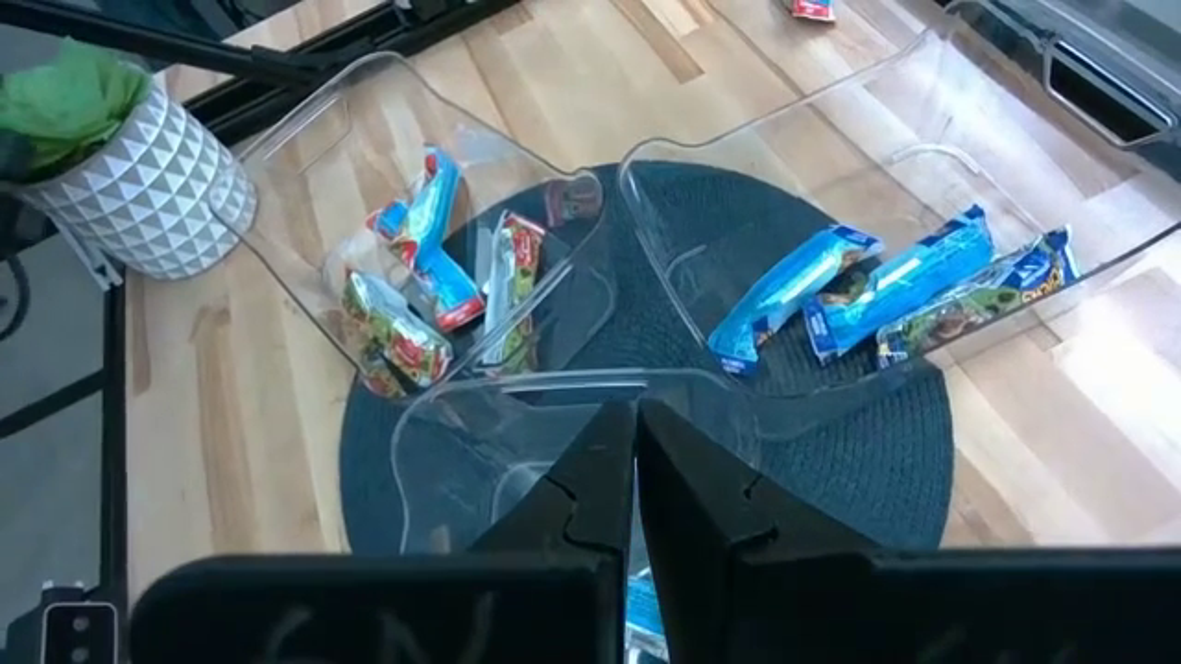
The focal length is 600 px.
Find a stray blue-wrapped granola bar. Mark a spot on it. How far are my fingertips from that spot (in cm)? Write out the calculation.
Where the fingertips would meet: pixel (644, 432), depth: about 10.9 cm
Stray blue-wrapped granola bar: pixel (1030, 273), depth: about 33.3 cm
Ahead = object depth - fingertip depth = 33.3 - 10.9 = 22.4 cm
Right of the fingertips: about 23.8 cm
Down from the fingertips: about -5.0 cm
Distance = sqrt(ahead^2 + right^2 + down^2) = sqrt(22.4^2 + 23.8^2 + (-5.0)^2) = 33.1 cm
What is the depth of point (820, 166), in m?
0.430
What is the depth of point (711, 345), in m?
0.356
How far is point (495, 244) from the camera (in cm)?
43.5
